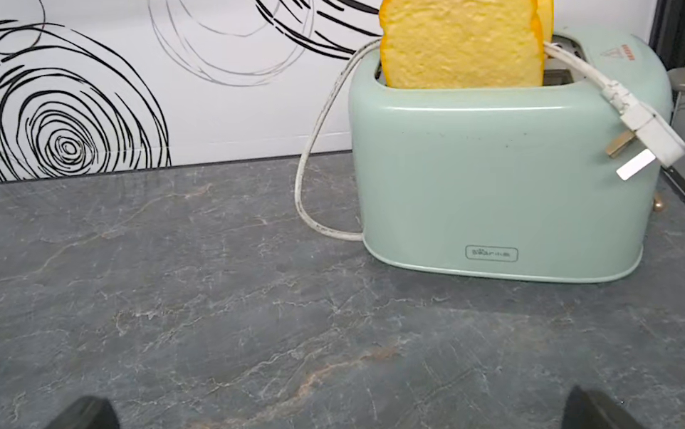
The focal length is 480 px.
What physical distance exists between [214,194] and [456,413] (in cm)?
35.6

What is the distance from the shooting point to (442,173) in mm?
367

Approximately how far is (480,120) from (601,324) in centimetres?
17.6

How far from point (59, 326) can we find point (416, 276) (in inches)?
12.72

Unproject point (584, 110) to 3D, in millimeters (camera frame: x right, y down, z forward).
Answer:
(155, -63, 301)

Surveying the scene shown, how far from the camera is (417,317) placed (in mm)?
402

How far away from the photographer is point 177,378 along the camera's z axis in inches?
15.30

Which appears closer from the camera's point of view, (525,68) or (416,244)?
(525,68)

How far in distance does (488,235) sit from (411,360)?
0.350 feet

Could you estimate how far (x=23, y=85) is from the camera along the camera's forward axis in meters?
0.624

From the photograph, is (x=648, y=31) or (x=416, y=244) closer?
(x=416, y=244)

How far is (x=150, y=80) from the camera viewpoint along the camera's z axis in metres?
0.618

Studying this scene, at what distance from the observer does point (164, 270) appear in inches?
19.02

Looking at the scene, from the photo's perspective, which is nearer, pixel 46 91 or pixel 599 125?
pixel 599 125

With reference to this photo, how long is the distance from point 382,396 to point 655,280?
0.239 meters

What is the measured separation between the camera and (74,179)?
0.638m

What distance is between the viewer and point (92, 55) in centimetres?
59.8

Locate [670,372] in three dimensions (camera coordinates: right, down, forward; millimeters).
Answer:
(222, 97, 342)

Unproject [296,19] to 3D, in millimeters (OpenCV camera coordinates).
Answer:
(-57, -227, 567)

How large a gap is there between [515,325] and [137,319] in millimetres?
322

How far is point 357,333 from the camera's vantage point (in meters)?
0.399

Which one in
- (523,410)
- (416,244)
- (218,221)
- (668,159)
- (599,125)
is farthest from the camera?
(218,221)

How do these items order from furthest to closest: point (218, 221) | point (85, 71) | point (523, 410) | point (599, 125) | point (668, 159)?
point (85, 71) > point (218, 221) > point (523, 410) > point (599, 125) > point (668, 159)
